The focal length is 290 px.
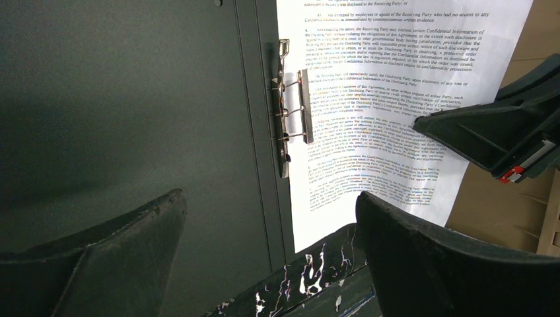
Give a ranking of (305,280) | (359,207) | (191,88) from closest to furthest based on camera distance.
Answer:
(359,207), (191,88), (305,280)

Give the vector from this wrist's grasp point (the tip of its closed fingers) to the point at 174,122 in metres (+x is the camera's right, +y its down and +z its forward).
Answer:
(-0.075, -0.047, 0.070)

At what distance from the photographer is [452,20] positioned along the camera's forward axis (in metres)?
0.241

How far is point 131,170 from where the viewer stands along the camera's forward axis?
20.7 cm

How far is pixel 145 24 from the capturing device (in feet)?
0.637

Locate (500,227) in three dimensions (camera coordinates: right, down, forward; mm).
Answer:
(373, 109, 465)

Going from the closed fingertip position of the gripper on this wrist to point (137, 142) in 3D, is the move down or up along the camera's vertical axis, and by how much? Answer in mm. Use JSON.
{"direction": "up", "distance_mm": 31}

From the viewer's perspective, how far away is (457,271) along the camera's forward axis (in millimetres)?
68

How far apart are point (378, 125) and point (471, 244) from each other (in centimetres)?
25.1

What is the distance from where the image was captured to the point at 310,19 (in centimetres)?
26.3

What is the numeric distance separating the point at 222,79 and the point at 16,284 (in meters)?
0.204

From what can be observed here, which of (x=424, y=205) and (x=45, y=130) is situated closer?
(x=45, y=130)

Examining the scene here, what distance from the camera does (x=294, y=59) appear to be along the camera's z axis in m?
0.273

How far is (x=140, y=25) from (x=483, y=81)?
0.922 feet

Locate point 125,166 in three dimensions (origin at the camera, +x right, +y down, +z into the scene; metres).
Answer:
(-0.107, 0.004, 0.204)

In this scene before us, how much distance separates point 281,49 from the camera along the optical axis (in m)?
0.248

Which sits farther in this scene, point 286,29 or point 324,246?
point 324,246

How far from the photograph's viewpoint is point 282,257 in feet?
1.046

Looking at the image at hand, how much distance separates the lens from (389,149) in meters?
0.318

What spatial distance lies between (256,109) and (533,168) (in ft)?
0.798

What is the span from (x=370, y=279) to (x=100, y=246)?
45.9cm

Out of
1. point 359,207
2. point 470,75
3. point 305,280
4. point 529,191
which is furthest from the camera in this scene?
point 529,191

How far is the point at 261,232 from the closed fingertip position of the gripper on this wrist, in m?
0.155

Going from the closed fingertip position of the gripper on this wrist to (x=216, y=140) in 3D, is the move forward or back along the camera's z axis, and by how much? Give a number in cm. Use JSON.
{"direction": "forward", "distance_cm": 9.4}

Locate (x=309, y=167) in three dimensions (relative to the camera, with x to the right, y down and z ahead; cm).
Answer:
(3.8, 0.7, 31.4)

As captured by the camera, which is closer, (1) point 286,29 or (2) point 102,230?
(2) point 102,230

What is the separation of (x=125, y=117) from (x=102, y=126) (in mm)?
16
